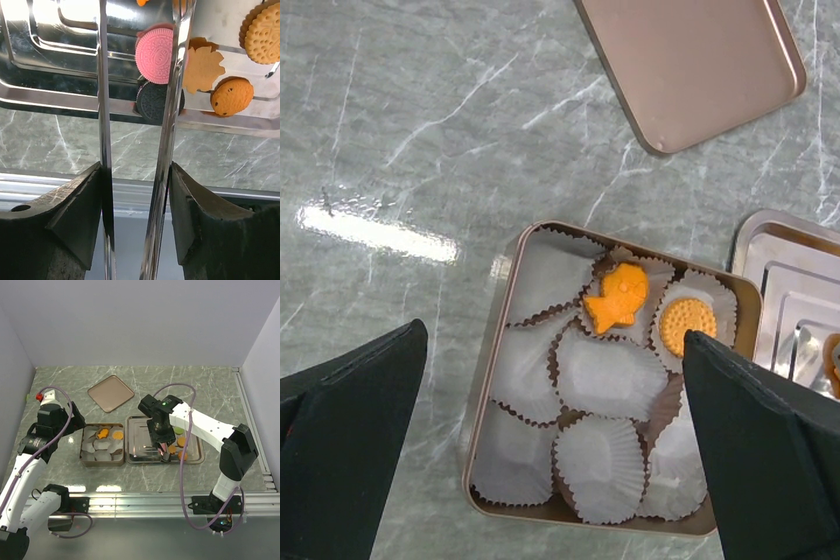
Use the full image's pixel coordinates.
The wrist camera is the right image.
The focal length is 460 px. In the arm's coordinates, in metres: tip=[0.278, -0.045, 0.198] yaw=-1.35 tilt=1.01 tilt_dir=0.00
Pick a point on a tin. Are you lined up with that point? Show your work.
Tin: pixel (492, 347)
Spot straight below the gripper: (478, 330)
Error right in the image ≈ 0.002 m
Error up in the image ≈ -0.009 m
Image right, in the arm's axes = (cos(yaw), sin(yaw)) = (cos(-1.35), sin(-1.35)) = (0.219, -0.976)
Image up, in the arm's axes = (-sin(yaw), cos(yaw)) = (0.976, 0.219)
Move = error right × image right + error up × image up = 0.002 × (0.219, -0.976) + (-0.009) × (0.976, 0.219) = (-0.008, -0.004) m
Target = tip + move = (0.278, -0.045) + (-0.008, -0.004) = (0.270, -0.049) m
Distance to move = √((-0.008)² + (-0.004)²) = 0.009 m
Lined up (within 0.02 m)? 0.009 < 0.02, so yes
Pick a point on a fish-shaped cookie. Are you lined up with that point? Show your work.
Fish-shaped cookie: pixel (616, 297)
Spot straight below the gripper: (478, 330)
Error right in the image ≈ 0.096 m
Error up in the image ≈ 0.026 m
Image right, in the arm's axes = (cos(yaw), sin(yaw)) = (cos(-1.35), sin(-1.35)) = (0.219, -0.976)
Image up, in the arm's axes = (-sin(yaw), cos(yaw)) = (0.976, 0.219)
Move = error right × image right + error up × image up = 0.096 × (0.219, -0.976) + 0.026 × (0.976, 0.219) = (0.046, -0.088) m
Target = tip + move = (0.278, -0.045) + (0.046, -0.088) = (0.324, -0.133) m
Distance to move = √(0.046² + (-0.088)²) = 0.099 m
Lined up (within 0.02 m)? 0.099 ≥ 0.02, so no
